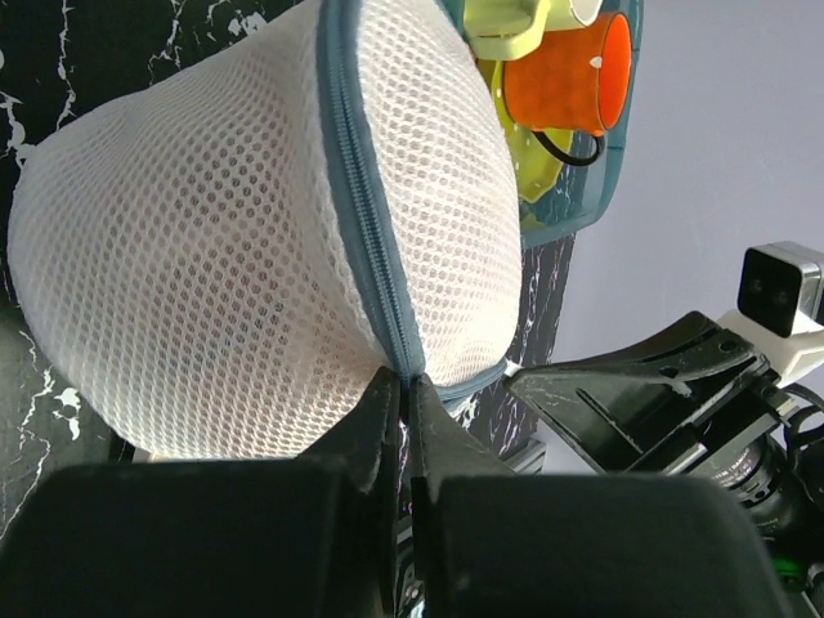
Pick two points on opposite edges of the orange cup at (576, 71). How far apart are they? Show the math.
True span ≈ 10.7 cm
Opposite edges: (503, 66), (628, 76)
Span in the image = sqrt((628 - 503)^2 + (76 - 66)^2) = 125 px
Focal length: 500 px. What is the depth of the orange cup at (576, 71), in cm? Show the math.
Depth = focal length * true span / span in the image = 500 * 10.7 / 125 = 42.8 cm
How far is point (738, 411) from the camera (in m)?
0.256
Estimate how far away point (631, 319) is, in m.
0.752
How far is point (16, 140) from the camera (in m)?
0.194
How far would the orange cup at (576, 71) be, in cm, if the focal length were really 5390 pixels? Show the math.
Depth = focal length * true span / span in the image = 5390 * 10.7 / 125 = 461.4 cm
